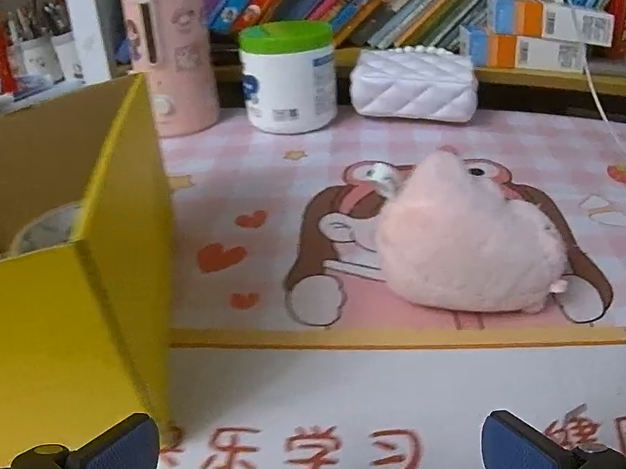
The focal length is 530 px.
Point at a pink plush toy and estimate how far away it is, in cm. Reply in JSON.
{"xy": [463, 241], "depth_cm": 25.4}
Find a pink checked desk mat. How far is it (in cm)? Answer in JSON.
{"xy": [599, 169], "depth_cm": 42.7}
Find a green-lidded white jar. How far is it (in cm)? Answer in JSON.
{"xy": [289, 78], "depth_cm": 45.9}
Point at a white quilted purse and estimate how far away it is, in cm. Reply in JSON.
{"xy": [413, 81], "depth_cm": 47.1}
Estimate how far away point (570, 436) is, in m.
0.224
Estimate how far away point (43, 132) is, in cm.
32.1
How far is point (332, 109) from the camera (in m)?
0.501
